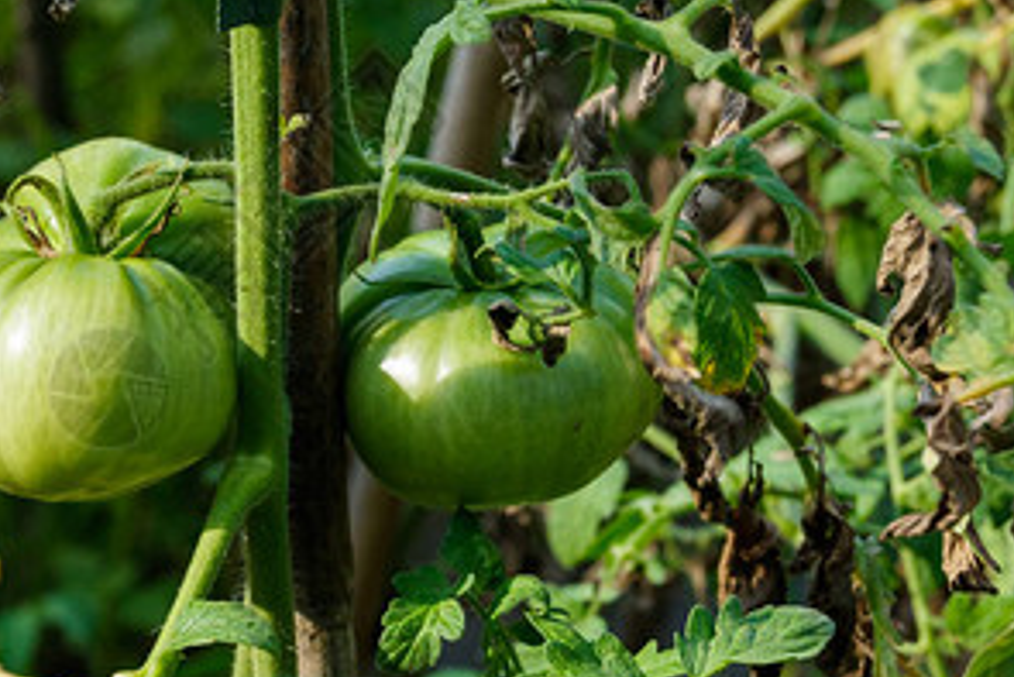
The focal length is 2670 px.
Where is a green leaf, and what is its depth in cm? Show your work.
Position in the image: (417, 101)
Edges: (372, 252), (458, 1)
Apparent size = √((458 - 372)² + (252 - 1)²) = 265 px
Actual size ≈ 6.3 cm
Distance = focal length × actual size / apparent size = 2670 × 6.3 / 265 = 63.5 cm
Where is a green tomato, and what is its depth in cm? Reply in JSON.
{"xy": [70, 372], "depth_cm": 67.3}
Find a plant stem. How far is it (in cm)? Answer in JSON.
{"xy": [197, 585], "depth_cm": 68.0}
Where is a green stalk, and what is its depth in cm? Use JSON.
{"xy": [259, 335], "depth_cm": 70.5}
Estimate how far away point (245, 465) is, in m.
0.701
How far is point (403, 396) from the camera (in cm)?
71.4
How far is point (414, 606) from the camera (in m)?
0.726
